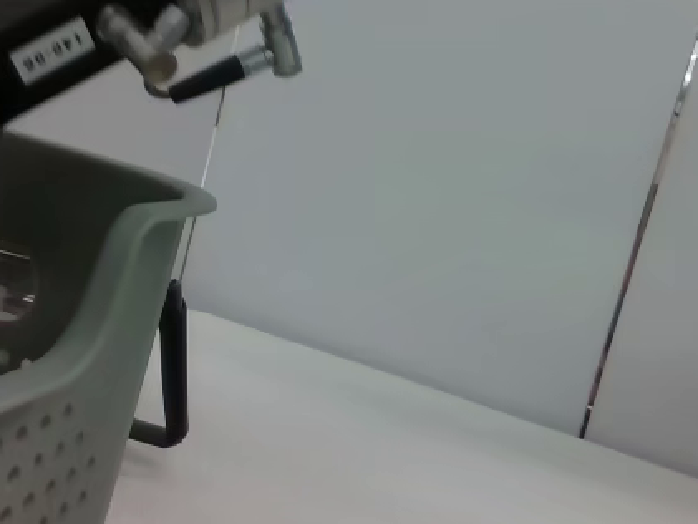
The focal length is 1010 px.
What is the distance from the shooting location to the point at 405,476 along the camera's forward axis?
0.653 m

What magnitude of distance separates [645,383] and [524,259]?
13.8 cm

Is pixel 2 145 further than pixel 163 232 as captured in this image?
Yes

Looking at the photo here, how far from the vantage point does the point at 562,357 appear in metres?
0.840

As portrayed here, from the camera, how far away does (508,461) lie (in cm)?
72.6

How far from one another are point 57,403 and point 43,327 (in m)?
0.102

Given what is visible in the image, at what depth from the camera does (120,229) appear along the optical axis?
25.1 cm

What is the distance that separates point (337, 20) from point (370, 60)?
0.047 meters

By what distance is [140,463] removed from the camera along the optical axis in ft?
1.887

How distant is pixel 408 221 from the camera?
87.2 cm

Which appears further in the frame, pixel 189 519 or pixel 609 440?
pixel 609 440

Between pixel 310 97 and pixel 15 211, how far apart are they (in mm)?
567

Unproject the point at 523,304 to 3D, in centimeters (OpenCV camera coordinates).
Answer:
(14.6, 3.5, 84.7)

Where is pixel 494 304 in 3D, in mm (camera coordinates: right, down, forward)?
(123, 36, 854)

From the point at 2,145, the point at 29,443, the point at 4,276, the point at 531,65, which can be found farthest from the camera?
the point at 531,65

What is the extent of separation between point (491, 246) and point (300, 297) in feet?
0.589

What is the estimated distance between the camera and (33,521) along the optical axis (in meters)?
0.258

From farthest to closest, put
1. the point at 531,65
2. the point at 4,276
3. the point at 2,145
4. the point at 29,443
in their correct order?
the point at 531,65
the point at 4,276
the point at 2,145
the point at 29,443

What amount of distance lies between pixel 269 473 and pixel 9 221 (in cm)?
30.1

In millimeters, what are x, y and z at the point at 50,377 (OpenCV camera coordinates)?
(-68, 26, 233)

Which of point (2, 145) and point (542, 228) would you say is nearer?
point (2, 145)

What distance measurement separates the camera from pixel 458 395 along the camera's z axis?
2.858 feet

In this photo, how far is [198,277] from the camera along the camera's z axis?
3.085 ft
